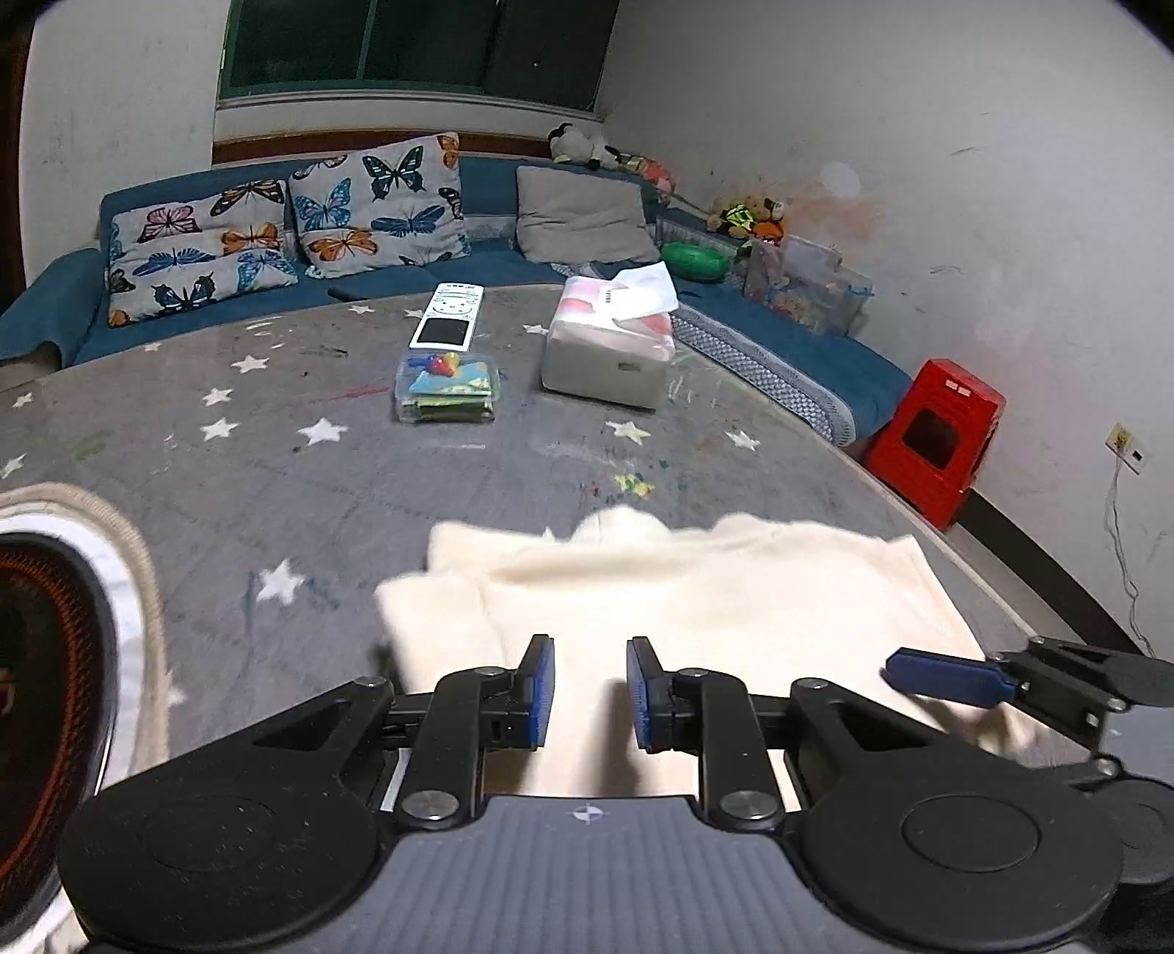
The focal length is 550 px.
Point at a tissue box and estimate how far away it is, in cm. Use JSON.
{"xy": [601, 356], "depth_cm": 36.1}
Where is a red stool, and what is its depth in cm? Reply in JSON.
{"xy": [931, 448], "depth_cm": 146.1}
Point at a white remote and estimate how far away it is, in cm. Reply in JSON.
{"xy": [450, 316], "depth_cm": 42.6}
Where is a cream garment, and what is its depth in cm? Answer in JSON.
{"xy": [760, 601], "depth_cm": 22.5}
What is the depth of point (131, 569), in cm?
19.0
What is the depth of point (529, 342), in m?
0.439
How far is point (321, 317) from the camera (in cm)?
42.0
